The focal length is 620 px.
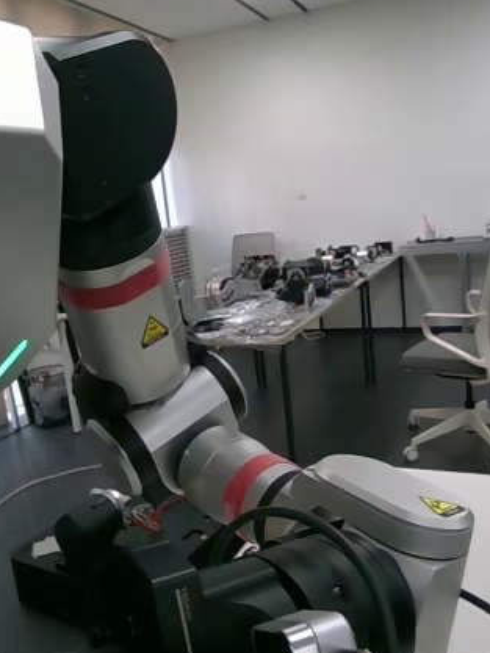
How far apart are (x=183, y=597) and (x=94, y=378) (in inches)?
11.89

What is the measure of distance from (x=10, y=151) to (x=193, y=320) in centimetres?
249.7

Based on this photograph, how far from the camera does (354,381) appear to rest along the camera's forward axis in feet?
12.142

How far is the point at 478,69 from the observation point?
4129mm

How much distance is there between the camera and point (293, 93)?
4.720m

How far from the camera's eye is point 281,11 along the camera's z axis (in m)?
4.593

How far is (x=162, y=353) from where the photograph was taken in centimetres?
51.3

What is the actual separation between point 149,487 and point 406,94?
440.4cm

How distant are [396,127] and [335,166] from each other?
0.527m

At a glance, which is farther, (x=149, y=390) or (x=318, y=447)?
(x=318, y=447)

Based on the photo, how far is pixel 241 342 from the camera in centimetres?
230.1

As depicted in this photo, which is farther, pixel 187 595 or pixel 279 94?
pixel 279 94

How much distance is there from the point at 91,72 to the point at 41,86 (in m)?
0.085

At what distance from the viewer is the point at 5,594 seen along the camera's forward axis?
6.831 feet

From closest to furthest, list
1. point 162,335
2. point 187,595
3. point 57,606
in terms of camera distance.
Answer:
point 187,595, point 162,335, point 57,606

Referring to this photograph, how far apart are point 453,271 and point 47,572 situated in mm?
3505

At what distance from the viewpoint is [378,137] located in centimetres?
450.0

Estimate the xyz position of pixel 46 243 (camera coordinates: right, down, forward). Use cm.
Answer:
(-8.7, -3.6, 27.2)

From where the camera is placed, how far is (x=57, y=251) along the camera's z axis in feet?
0.921

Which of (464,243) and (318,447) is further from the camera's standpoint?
(464,243)

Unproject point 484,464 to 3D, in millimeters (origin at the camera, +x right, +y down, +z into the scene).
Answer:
(1011, 583, 2566)

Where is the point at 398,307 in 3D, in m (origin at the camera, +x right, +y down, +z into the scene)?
(1.165, -0.141, 4.654)

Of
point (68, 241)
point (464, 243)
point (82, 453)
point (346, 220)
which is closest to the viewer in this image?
point (68, 241)
